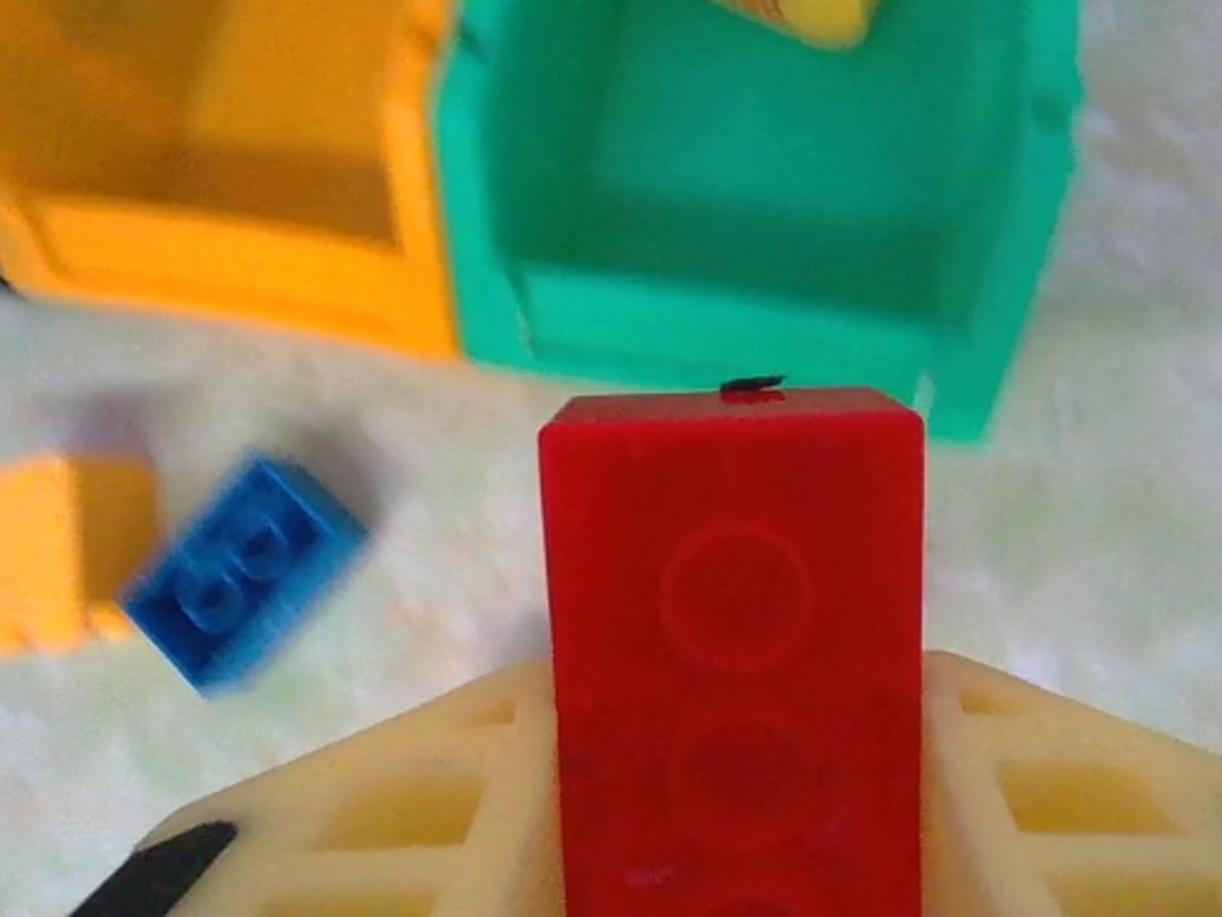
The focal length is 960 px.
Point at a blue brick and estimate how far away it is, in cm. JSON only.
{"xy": [239, 576], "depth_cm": 23.0}
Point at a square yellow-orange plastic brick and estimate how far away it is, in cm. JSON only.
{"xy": [50, 532], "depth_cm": 22.3}
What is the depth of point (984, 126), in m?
0.219
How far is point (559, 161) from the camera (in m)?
0.236
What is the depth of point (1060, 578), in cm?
23.0
